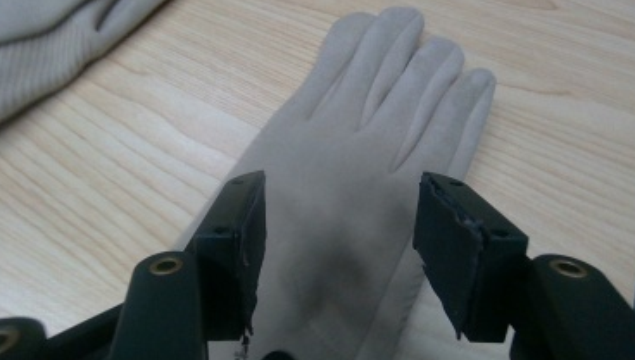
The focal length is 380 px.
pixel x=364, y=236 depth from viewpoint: 0.127 m
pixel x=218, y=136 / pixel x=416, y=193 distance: 0.089 m
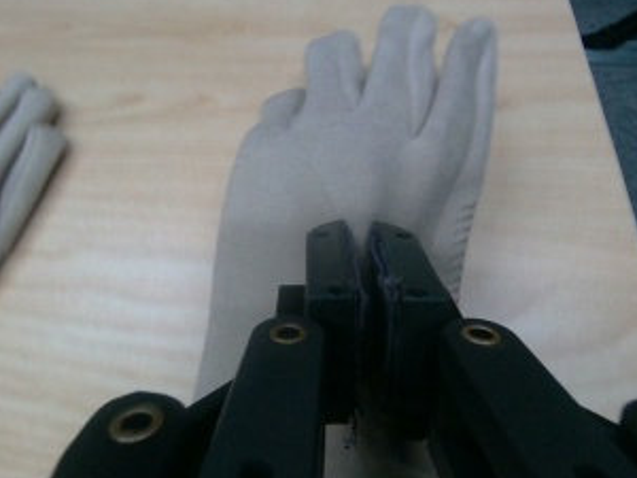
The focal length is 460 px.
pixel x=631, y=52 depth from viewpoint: 1.134 m
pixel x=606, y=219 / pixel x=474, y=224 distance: 0.051 m
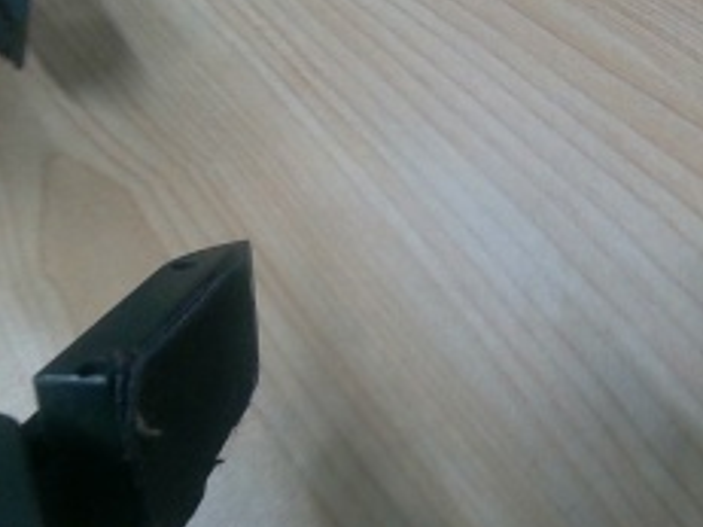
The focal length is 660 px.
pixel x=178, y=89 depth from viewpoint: 0.172 m
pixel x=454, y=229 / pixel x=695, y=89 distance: 0.070 m
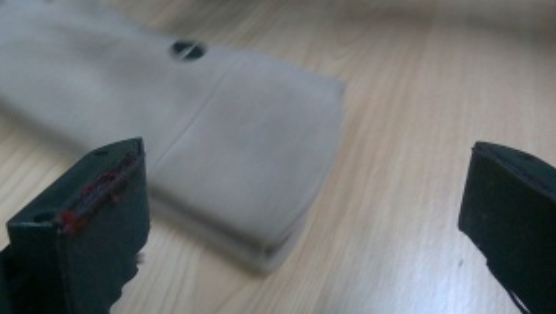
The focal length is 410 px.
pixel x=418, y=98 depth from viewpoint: 0.211 m
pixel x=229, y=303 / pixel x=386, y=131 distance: 0.108 m
